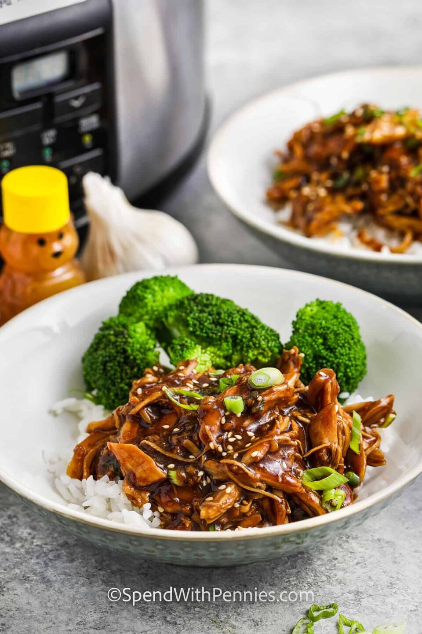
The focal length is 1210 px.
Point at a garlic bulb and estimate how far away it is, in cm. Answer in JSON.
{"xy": [129, 234], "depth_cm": 69.6}
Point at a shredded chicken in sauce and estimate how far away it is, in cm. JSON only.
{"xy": [229, 446], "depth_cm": 49.7}
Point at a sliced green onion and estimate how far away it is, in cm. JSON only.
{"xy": [323, 478], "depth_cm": 50.5}
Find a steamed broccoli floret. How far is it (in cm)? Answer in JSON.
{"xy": [218, 333], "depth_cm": 58.3}
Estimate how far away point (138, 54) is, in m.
0.68
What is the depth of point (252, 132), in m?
0.79
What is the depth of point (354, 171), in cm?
75.1
